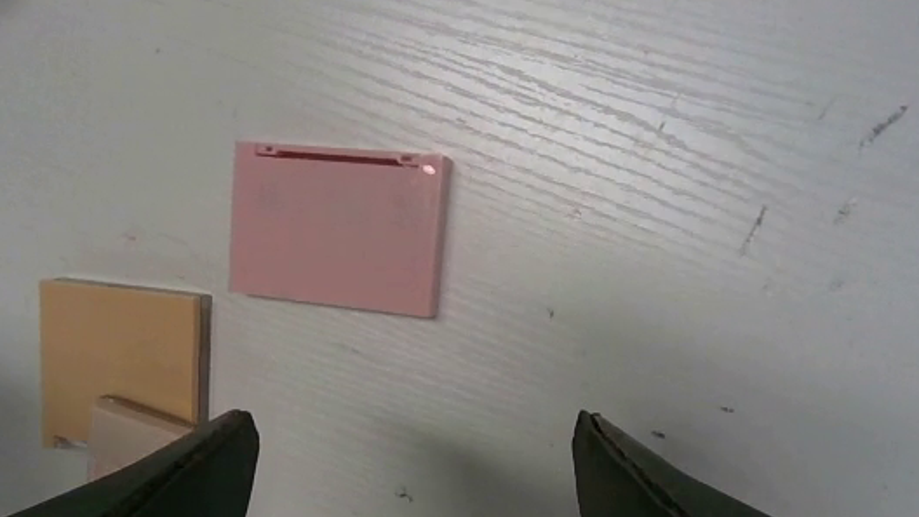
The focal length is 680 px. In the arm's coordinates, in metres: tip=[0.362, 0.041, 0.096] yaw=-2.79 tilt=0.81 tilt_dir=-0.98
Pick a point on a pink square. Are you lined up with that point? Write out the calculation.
Pink square: at (335, 225)
Going straight down, the gripper lands at: (483, 377)
Gap right in the image ≈ -0.048 m
Gap up in the image ≈ 0.050 m
Image right, in the arm's axes = (cos(yaw), sin(yaw)) = (cos(-2.79), sin(-2.79)) = (-0.939, -0.344)
Image up, in the arm's axes = (-sin(yaw), cos(yaw)) = (0.344, -0.939)
Move = gap right * image right + gap up * image up = -0.048 * (-0.939, -0.344) + 0.050 * (0.344, -0.939) = (0.062, -0.030) m
Goal = tip + move = (0.362, 0.041) + (0.062, -0.030) = (0.424, 0.011) m
Length of the move = sqrt(0.062^2 + (-0.030)^2) = 0.069 m
Lined up (within 0.02 m)? 0.069 >= 0.02, so no
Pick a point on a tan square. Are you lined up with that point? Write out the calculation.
Tan square: at (122, 342)
Going straight down, the gripper lands at: (483, 377)
Gap right in the image ≈ -0.134 m
Gap up in the image ≈ 0.009 m
Image right, in the arm's axes = (cos(yaw), sin(yaw)) = (cos(-2.79), sin(-2.79)) = (-0.939, -0.344)
Image up, in the arm's axes = (-sin(yaw), cos(yaw)) = (0.344, -0.939)
Move = gap right * image right + gap up * image up = -0.134 * (-0.939, -0.344) + 0.009 * (0.344, -0.939) = (0.129, 0.038) m
Goal = tip + move = (0.362, 0.041) + (0.129, 0.038) = (0.491, 0.079) m
Length of the move = sqrt(0.129^2 + 0.038^2) = 0.134 m
Lined up (within 0.02 m)? 0.134 >= 0.02, so no
